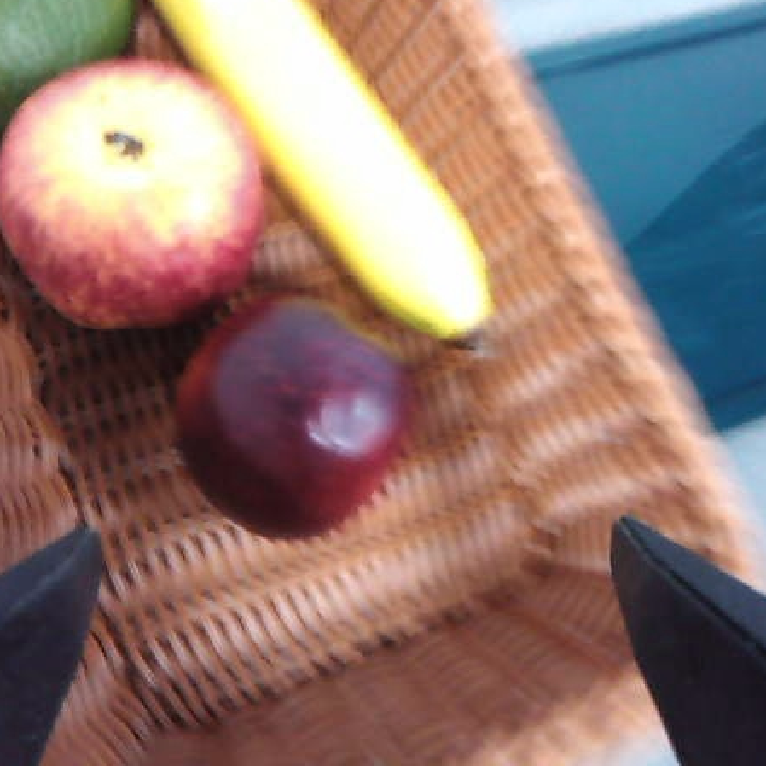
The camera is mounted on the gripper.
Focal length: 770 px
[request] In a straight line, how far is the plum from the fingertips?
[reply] 7 cm.
